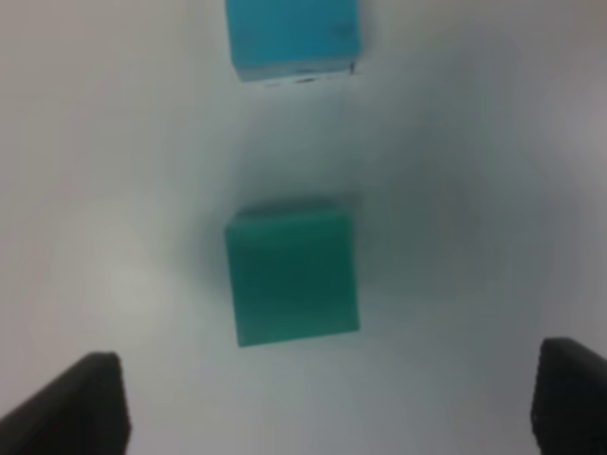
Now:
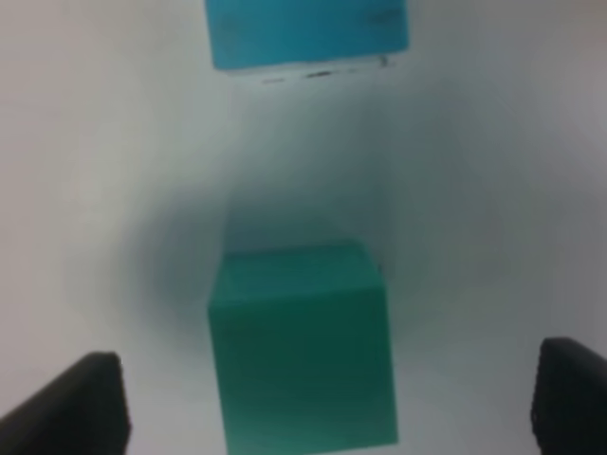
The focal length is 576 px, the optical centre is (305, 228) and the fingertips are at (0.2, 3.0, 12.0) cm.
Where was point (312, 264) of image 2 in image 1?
[300, 212]
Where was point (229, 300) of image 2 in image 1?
[240, 225]
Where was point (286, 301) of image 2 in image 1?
[281, 225]
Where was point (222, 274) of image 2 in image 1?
[236, 217]
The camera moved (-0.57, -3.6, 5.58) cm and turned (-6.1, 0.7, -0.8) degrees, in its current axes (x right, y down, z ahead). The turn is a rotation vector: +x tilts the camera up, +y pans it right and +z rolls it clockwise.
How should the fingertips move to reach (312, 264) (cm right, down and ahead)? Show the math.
Same point in image 1: (300, 212)
Lens distortion: small
With the camera's turn undone = (300, 212) rotated by (6.1, -0.7, 0.8) degrees = (294, 150)
Disparity in y = 150 - 264 = -114 px
Pixels from centre = 150 - 228 = -78 px
Depth = (focal length * move down - pixels from centre * move ahead) / disparity = (576 * (-3.6) - (-78) * 5.58) / (-114) = (-2073.6 - (-435.24)) / (-114) = -1638.36 / (-114) = 14.4 cm
Right of the camera = (x - centre x) * depth / focal length = (312 - 305) * 14.4 / 576 = 0.2 cm
Down from the camera = (y - centre y) * depth / focal length = (264 - 228) * 14.4 / 576 = 0.9 cm
Offset = (right, down, depth) - fingertips = (0.2, 0.9, 14.4) - (0.2, 3.0, 12.0) = (0.0, -2.1, 2.4) cm
Between the fingers? no
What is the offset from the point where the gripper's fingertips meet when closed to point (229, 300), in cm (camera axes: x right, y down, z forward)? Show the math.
Same point in image 1: (240, 225)
Lens distortion: small
With the camera's turn undone = (240, 225) rotated by (6.1, -0.7, 0.8) degrees = (233, 162)
Disparity in y = 162 - 300 = -138 px
Pixels from centre = 162 - 228 = -66 px
Depth = (focal length * move down - pixels from centre * move ahead) / disparity = (576 * (-3.6) - (-66) * 5.58) / (-138) = (-2073.6 - (-368.28)) / (-138) = -1705.32 / (-138) = 12.4 cm
Right of the camera = (x - centre x) * depth / focal length = (229 - 305) * 12.4 / 576 = -1.6 cm
Down from the camera = (y - centre y) * depth / focal length = (300 - 228) * 12.4 / 576 = 1.6 cm
Offset = (right, down, depth) - fingertips = (-1.6, 1.6, 12.4) - (0.2, 3.0, 12.0) = (-1.8, -1.4, 0.4) cm
Between the fingers? maybe
